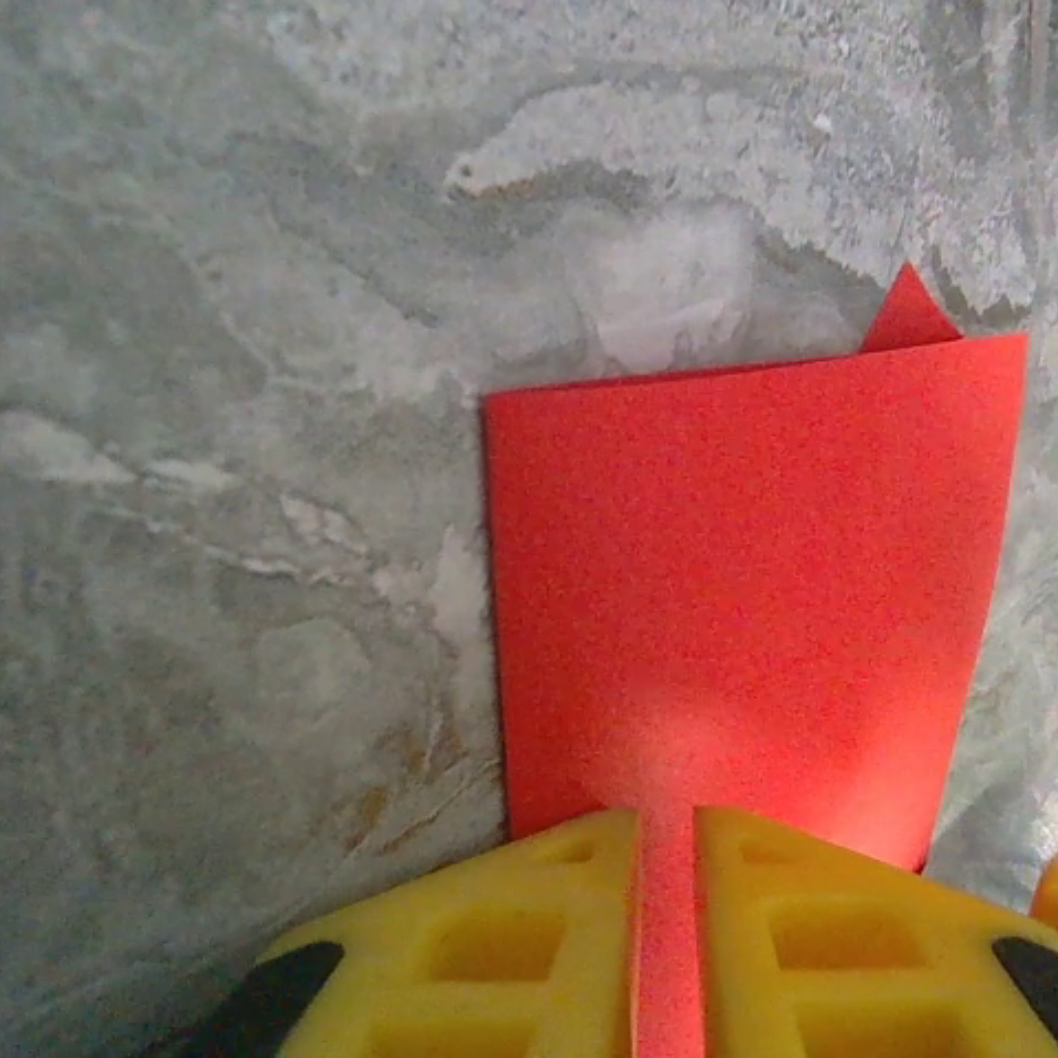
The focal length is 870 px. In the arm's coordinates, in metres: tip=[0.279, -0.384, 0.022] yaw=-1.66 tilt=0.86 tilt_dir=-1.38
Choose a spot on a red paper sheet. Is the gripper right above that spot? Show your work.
Red paper sheet: pixel (743, 556)
Spot straight below the gripper: (620, 833)
Error right in the picture ≈ 0.015 m
Error up in the picture ≈ 0.029 m
Picture right, in the arm's axes = (cos(yaw), sin(yaw)) = (cos(-1.66), sin(-1.66)) = (-0.089, -0.996)
Picture up, in the arm's axes = (-sin(yaw), cos(yaw)) = (0.996, -0.089)
Move = error right × picture right + error up × picture up = 0.015 × (-0.089, -0.996) + 0.029 × (0.996, -0.089) = (0.028, -0.018) m
Goal = tip + move = (0.279, -0.384) + (0.028, -0.018) = (0.307, -0.402) m
Length of the move = √(0.028² + (-0.018)²) = 0.033 m
Lined up (within 0.02 m)? 0.033 ≥ 0.02, so no
